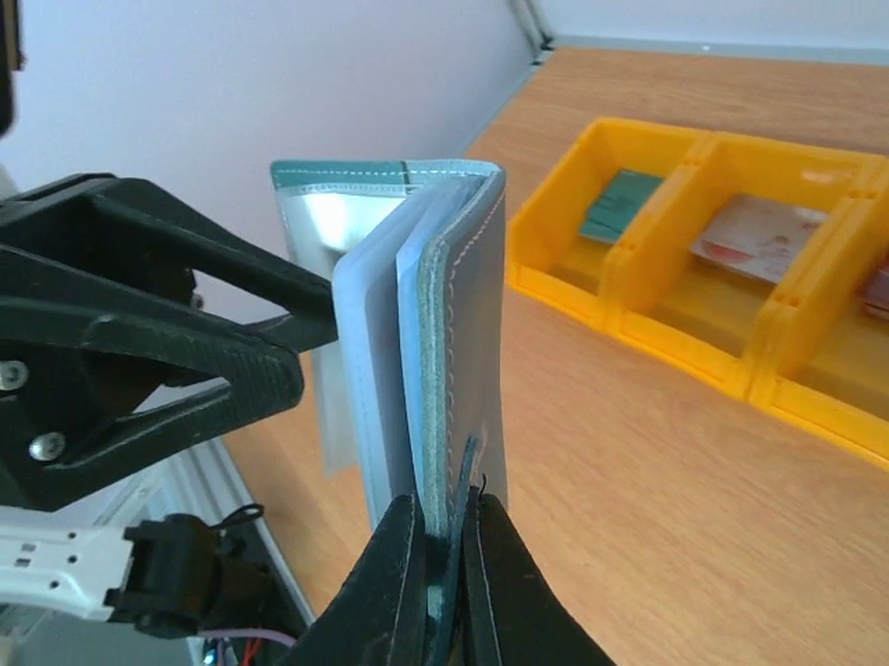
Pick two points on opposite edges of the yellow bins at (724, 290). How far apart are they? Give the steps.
True size ≈ 18.7 cm
Endpoints: (687, 371), (794, 142)
Size in the image = sqrt((794 - 687)^2 + (371 - 142)^2) = 253 px
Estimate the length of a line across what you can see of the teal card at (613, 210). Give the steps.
True size ≈ 8.1 cm
Endpoints: (592, 239), (641, 173)
Size in the image = sqrt((641 - 592)^2 + (239 - 173)^2) = 82 px
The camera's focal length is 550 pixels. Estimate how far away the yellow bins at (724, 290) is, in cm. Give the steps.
Distance from the camera = focal length * true size / size in the image = 550 * 18.7 / 253 = 40.7 cm
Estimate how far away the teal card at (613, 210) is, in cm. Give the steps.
Distance from the camera = focal length * true size / size in the image = 550 * 8.1 / 82 = 54.3 cm
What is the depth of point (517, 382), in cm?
50.8
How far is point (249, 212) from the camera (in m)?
0.681
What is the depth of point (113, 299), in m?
0.119
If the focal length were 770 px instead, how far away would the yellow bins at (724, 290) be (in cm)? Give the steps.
Distance from the camera = focal length * true size / size in the image = 770 * 18.7 / 253 = 56.9 cm
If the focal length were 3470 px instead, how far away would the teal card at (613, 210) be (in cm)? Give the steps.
Distance from the camera = focal length * true size / size in the image = 3470 * 8.1 / 82 = 342.8 cm
